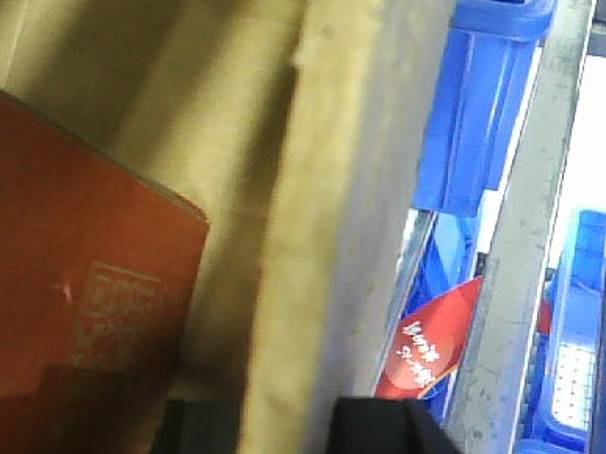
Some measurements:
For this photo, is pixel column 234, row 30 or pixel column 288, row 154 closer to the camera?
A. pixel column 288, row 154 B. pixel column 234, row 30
A
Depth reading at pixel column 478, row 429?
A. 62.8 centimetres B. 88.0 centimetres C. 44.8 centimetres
C
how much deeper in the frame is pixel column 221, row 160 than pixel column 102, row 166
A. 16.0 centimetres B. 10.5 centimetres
B
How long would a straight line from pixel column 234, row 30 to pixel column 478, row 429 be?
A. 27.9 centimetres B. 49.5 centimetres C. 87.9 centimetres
A
